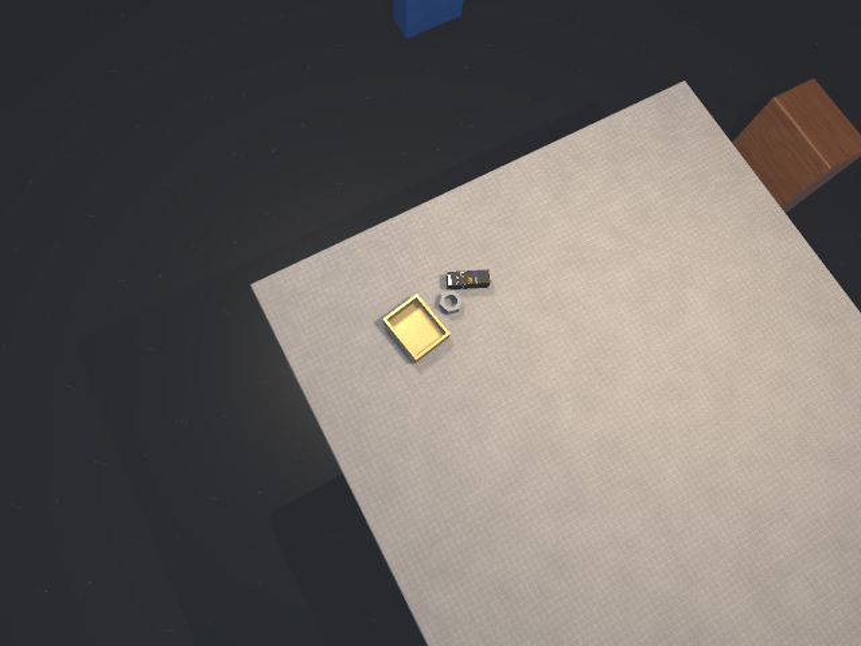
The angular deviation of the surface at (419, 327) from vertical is 90°.
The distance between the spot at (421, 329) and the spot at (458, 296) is 9.1 cm.
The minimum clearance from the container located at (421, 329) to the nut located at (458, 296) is 2.3 cm.
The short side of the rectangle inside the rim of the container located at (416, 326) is 7.0 cm.
